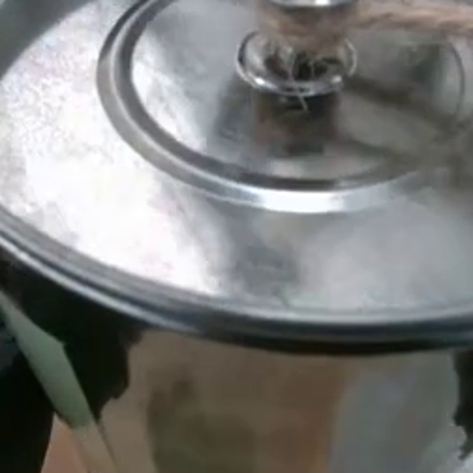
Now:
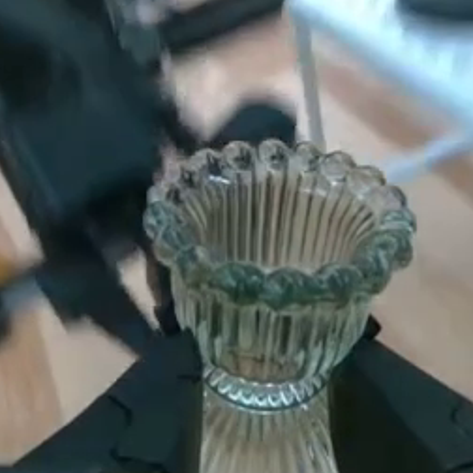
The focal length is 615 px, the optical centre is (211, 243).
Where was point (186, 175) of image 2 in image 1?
moved
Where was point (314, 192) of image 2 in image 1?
moved
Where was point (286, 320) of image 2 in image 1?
moved
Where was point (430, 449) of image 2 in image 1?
on the gripper
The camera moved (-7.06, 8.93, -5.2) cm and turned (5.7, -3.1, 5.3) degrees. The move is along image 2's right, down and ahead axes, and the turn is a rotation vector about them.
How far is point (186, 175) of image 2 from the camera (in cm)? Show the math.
In image 1: it moved, so can't triangulate
Estimated depth ≈ 10.2 cm
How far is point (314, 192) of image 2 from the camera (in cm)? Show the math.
In image 1: it moved, so can't triangulate
Estimated depth ≈ 10.7 cm
